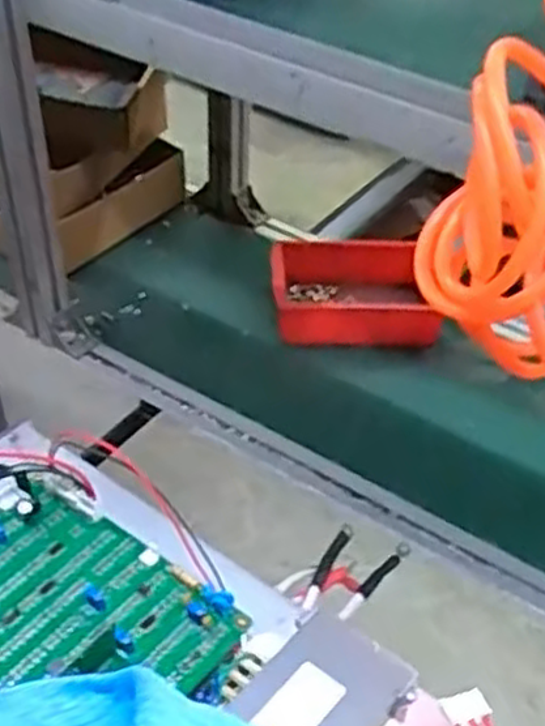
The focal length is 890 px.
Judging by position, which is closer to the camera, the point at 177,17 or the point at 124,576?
the point at 124,576

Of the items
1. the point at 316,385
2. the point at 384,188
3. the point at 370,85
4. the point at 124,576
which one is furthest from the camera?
the point at 384,188

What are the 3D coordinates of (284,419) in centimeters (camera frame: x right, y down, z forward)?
(1.2, 6.0, 93.0)

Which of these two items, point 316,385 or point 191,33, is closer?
point 191,33

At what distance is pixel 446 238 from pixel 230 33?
281mm

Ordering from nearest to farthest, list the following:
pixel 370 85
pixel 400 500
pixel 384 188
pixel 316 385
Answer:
pixel 370 85 → pixel 400 500 → pixel 316 385 → pixel 384 188

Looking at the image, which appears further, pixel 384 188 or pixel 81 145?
pixel 384 188

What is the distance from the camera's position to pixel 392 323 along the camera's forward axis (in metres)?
0.99

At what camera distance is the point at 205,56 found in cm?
71.9

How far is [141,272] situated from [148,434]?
0.25 m

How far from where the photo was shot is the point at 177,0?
69.5cm

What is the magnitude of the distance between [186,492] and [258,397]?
0.507ft

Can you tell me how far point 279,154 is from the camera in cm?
124.3

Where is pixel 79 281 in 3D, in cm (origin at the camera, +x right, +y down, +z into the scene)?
(-22.9, -9.4, 107.1)

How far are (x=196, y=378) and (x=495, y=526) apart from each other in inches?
14.07

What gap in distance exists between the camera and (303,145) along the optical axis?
4.105 ft

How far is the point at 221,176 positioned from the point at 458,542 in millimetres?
578

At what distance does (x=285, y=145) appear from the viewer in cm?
124.4

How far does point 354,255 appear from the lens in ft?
3.45

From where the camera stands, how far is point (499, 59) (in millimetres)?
407

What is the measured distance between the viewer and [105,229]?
3.635ft

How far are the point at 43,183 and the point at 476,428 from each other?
51.8 cm

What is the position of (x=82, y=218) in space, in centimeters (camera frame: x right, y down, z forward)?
(-22.5, -16.9, 108.3)
